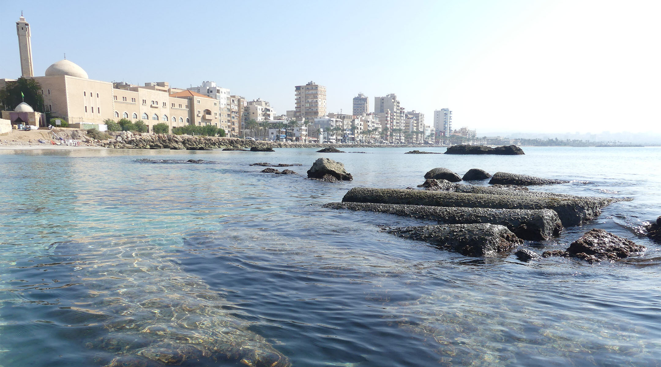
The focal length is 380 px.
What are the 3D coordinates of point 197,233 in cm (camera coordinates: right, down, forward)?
(-294, 110, 845)

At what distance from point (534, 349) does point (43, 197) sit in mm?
15337

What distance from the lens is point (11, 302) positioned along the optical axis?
4.67 metres

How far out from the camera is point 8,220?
31.0ft

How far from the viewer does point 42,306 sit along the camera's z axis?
451 centimetres

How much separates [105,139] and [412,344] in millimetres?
87096

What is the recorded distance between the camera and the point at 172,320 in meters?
4.24

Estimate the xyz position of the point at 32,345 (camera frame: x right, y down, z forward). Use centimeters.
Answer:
(-289, 157, 371)

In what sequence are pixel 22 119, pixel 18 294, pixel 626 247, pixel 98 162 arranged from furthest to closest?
pixel 22 119, pixel 98 162, pixel 626 247, pixel 18 294

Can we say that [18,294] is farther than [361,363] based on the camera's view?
Yes

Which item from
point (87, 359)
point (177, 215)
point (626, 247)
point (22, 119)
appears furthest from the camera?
point (22, 119)

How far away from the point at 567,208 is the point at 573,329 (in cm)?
684

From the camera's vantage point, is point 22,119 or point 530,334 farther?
point 22,119

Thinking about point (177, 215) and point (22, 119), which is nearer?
point (177, 215)

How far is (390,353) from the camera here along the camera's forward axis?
3615 mm

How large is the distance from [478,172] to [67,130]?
3116 inches

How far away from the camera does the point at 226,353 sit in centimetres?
357

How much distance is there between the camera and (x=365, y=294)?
16.5 feet

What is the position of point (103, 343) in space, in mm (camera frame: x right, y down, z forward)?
(-2211, 1556, 3713)

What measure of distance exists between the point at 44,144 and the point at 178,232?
6931 cm

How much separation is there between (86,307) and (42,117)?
94.3 meters

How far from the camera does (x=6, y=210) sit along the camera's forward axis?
10.7 meters

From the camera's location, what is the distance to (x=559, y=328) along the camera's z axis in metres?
4.15
